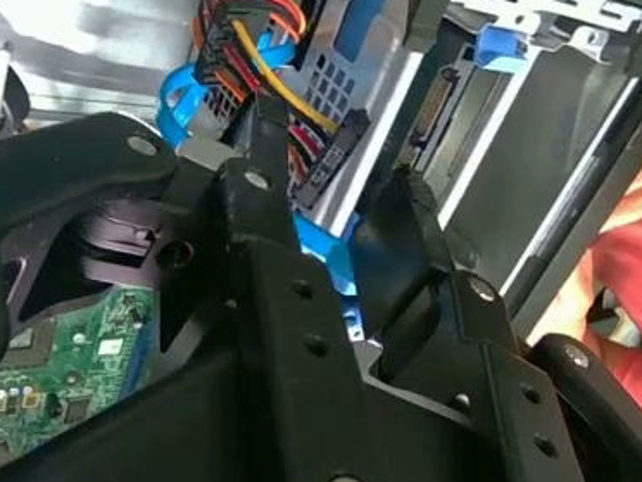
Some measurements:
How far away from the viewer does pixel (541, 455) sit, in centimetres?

Estimated at 8.4 centimetres.

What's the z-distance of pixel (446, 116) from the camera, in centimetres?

Maybe 21.8 centimetres.

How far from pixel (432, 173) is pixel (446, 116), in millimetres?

I get 22 millimetres.

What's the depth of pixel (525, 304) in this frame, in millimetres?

About 279 millimetres.

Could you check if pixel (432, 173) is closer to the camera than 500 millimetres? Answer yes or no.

Yes

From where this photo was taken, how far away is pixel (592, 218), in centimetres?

26.1 centimetres or so.

